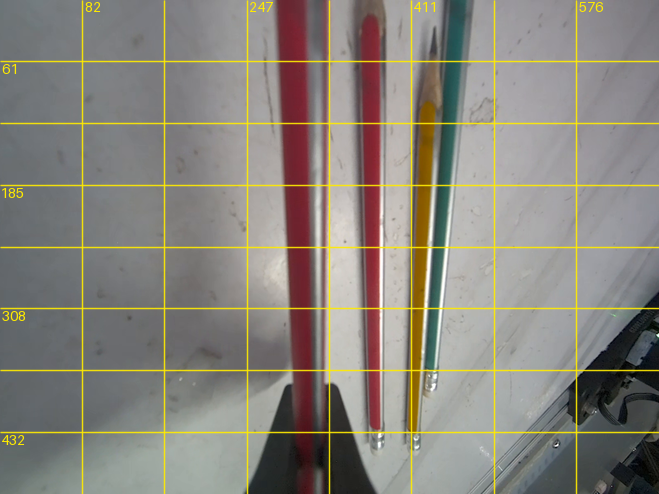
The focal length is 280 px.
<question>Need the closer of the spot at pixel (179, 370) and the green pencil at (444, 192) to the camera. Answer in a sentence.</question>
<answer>Of the spot at pixel (179, 370) and the green pencil at (444, 192), the lower depth value goes to the spot at pixel (179, 370).</answer>
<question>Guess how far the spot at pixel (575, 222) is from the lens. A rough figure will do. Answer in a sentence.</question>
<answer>The spot at pixel (575, 222) sits 7 inches from the camera.</answer>
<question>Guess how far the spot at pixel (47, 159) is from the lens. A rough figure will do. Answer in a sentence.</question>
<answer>The distance from the camera to the spot at pixel (47, 159) comes out to 2 inches.</answer>
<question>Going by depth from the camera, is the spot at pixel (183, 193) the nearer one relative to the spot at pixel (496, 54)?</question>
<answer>Yes.</answer>
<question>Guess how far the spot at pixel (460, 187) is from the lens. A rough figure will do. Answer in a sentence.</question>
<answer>The spot at pixel (460, 187) is at a depth of 5 inches.</answer>
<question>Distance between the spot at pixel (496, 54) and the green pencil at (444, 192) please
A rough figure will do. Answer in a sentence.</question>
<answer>distance from the spot at pixel (496, 54) to the green pencil at (444, 192) is roughly 2 inches</answer>
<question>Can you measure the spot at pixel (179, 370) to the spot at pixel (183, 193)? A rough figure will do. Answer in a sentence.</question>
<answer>The 3D distance between the spot at pixel (179, 370) and the spot at pixel (183, 193) comes to 2 inches.</answer>
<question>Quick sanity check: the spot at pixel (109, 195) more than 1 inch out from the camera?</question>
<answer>Yes.</answer>
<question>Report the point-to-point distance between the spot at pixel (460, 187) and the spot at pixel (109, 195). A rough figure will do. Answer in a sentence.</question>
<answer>The spot at pixel (460, 187) and the spot at pixel (109, 195) sit about 5 inches from each other.</answer>
